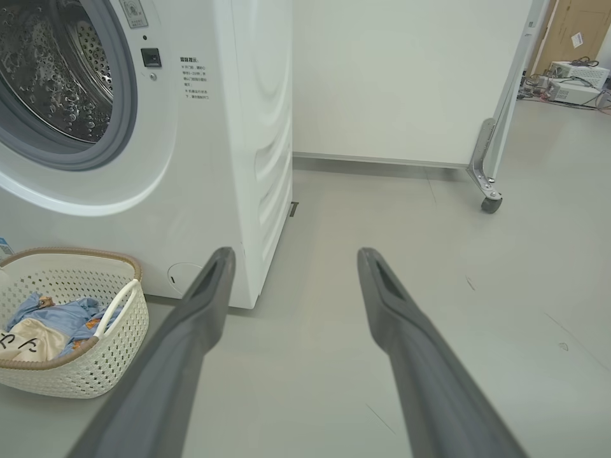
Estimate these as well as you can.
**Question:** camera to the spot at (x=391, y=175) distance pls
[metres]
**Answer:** 1.195m.

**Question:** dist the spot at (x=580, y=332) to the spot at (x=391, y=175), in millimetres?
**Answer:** 737mm.

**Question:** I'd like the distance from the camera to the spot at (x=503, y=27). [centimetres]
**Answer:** 86.0cm.

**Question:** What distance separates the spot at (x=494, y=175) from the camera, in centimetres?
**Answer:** 110.6cm.

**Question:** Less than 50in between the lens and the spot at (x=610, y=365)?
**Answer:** Yes.

